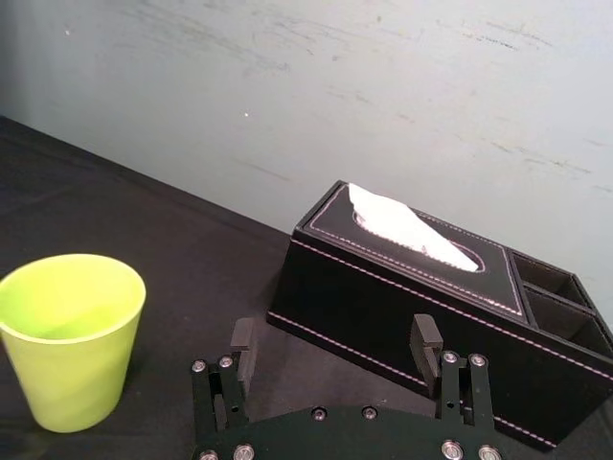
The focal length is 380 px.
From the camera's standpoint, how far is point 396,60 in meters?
0.565

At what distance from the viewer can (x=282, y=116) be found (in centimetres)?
65.6

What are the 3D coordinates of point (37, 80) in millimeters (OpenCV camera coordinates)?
(-577, -328, 791)

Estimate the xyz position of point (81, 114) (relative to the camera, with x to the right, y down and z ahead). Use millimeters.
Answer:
(-483, -257, 790)

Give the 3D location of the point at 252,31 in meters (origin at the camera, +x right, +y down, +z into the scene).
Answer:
(-0.095, -0.337, 0.616)

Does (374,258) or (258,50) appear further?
(258,50)

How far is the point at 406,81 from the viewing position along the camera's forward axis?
1.877 ft

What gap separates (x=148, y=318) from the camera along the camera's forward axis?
286 millimetres

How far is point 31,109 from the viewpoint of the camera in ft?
2.710

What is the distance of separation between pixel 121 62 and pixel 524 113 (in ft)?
2.329

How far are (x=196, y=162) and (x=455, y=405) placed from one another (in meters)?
0.701

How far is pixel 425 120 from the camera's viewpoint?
0.585 metres

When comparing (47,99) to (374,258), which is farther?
(47,99)

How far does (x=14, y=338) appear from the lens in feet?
0.513

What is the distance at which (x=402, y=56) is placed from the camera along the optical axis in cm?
56.0

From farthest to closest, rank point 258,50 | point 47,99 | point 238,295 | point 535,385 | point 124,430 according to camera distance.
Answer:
point 47,99 > point 258,50 > point 238,295 > point 535,385 > point 124,430

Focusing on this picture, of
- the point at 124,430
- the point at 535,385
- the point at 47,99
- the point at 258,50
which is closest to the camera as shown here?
the point at 124,430

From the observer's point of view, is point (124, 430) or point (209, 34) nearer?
point (124, 430)

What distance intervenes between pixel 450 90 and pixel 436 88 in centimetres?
2.1

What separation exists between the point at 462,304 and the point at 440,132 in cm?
40.5

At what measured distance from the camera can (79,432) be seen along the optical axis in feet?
0.674

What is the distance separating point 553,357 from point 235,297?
24.4cm

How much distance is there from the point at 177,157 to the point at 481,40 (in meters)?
0.570
